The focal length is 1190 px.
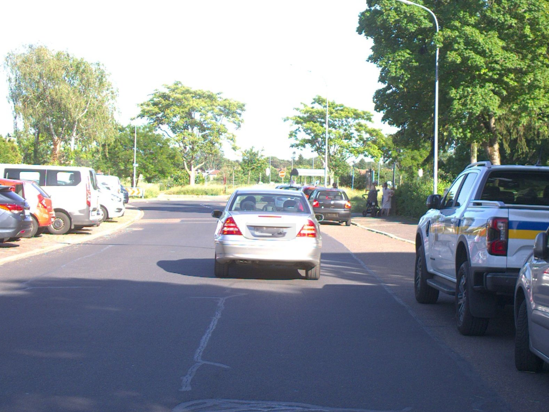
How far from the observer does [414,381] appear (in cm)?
986

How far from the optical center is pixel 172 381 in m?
9.46

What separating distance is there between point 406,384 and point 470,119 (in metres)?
41.7

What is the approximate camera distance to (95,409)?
8.17 meters

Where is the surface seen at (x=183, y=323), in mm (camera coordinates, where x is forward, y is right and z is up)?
(13191, -1002, -1287)

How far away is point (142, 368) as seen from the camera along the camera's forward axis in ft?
32.6

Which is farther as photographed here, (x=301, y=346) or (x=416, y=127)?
(x=416, y=127)

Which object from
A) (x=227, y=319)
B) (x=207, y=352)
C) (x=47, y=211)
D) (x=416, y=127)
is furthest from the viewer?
(x=416, y=127)

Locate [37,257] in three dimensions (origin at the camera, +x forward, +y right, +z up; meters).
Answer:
(23.92, -4.77, -1.02)

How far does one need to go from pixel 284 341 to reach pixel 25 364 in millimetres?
2771

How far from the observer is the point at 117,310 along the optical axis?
14263mm

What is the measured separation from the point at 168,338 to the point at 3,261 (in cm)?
1109

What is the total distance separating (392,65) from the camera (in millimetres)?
48855

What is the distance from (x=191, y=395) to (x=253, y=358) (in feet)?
6.12

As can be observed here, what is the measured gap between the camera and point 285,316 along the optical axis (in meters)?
14.1

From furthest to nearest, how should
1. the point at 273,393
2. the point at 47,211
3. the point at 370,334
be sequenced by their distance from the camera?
the point at 47,211
the point at 370,334
the point at 273,393

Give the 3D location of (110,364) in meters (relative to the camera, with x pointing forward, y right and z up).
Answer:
(10.16, -1.40, -1.34)

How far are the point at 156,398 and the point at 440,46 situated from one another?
3962 cm

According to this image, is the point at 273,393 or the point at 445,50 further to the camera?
the point at 445,50

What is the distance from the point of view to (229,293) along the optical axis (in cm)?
1642

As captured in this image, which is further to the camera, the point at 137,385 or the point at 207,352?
the point at 207,352

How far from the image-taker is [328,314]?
47.2 ft

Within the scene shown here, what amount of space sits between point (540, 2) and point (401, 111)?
8691mm
